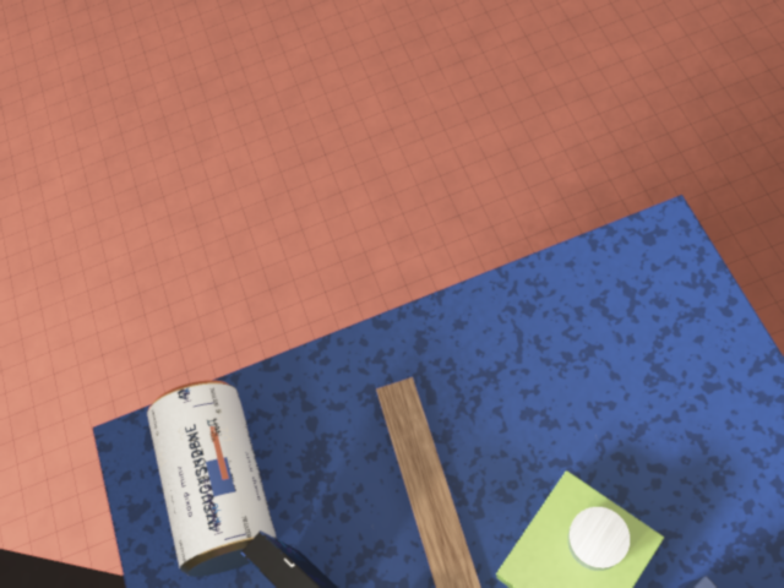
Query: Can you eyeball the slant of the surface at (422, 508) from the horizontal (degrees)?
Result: 0
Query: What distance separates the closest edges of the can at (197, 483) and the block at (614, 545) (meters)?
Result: 0.15
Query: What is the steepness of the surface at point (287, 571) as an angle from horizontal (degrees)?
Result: 0
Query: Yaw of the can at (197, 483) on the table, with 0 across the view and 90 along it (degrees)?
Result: 71
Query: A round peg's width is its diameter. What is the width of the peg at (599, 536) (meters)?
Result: 0.04
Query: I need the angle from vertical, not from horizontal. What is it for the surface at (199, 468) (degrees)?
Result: 86
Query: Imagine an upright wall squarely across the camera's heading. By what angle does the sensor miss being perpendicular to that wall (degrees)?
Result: 25
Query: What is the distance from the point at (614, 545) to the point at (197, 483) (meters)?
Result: 0.27
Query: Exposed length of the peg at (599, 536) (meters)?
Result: 0.02
